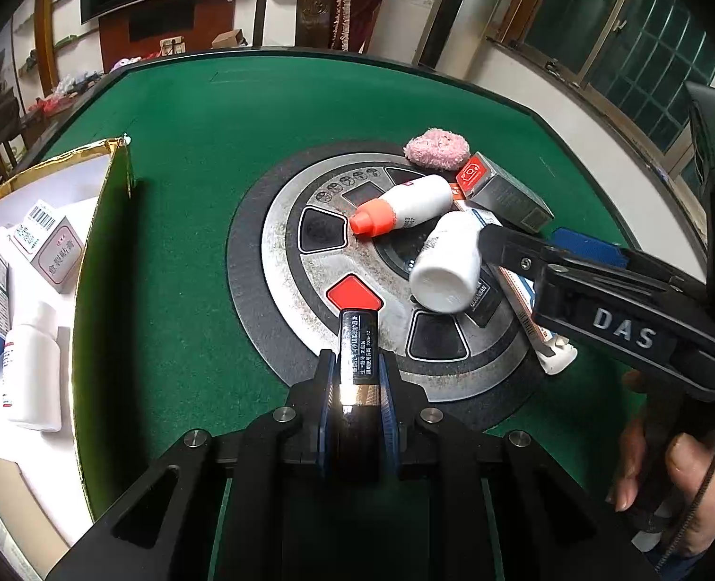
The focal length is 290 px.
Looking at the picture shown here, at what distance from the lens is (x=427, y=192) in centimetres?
16.7

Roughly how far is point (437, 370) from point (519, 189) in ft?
0.457

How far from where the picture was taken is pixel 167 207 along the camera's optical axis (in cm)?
15.4

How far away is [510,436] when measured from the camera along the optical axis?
0.219 ft

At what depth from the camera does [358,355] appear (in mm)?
114

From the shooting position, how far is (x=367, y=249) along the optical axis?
0.167 m

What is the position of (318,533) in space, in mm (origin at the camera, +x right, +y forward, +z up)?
(-16, 90, -102)

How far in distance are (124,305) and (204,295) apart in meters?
0.048

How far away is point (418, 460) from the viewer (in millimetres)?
64

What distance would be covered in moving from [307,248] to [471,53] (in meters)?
1.904

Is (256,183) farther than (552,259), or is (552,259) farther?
(256,183)

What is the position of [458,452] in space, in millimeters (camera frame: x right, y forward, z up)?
(26, 62, -40)

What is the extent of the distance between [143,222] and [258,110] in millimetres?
161

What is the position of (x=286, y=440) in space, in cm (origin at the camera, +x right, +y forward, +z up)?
(-1.9, 6.9, -4.0)

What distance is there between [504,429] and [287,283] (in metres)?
0.140

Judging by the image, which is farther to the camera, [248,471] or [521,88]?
[521,88]

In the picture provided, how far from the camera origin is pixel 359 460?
3.76 inches

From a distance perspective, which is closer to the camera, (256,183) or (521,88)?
(256,183)

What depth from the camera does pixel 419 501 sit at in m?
0.105

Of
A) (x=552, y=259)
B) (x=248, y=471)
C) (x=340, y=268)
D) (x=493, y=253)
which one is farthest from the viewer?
(x=340, y=268)

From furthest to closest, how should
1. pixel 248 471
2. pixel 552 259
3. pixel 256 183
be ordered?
pixel 256 183 → pixel 552 259 → pixel 248 471

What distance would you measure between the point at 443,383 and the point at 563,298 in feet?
0.265

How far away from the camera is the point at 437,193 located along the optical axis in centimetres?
16.9
